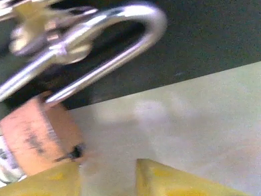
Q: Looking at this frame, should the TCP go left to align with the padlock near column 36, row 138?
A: yes
